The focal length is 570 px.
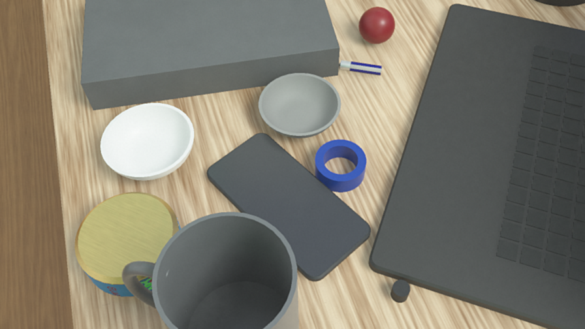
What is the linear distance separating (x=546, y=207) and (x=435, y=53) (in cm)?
20.6

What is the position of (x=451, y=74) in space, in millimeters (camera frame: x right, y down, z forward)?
(165, -93, 587)

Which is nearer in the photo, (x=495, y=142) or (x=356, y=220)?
(x=356, y=220)

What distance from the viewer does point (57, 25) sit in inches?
26.04

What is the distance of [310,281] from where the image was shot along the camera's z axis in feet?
1.55

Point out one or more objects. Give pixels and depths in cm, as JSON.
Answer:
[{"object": "battery", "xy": [360, 67], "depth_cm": 60.0}, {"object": "bowl", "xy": [147, 141], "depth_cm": 55.6}, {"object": "phone", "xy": [290, 203], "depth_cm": 50.7}, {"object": "can", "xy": [123, 238], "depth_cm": 46.0}]

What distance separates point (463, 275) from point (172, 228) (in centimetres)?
24.1

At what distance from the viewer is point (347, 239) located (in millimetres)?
486

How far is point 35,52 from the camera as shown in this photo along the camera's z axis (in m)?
1.72

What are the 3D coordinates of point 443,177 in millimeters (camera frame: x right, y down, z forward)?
(137, 12, 515)

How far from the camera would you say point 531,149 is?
53.0 centimetres

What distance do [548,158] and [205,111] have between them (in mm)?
335

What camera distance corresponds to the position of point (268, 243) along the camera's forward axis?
394 mm

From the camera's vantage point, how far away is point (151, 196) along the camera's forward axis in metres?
0.48

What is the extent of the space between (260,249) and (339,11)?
358 mm

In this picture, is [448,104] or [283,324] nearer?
[283,324]

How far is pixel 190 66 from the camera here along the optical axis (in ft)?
1.84

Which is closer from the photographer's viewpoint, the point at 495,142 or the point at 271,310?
the point at 271,310
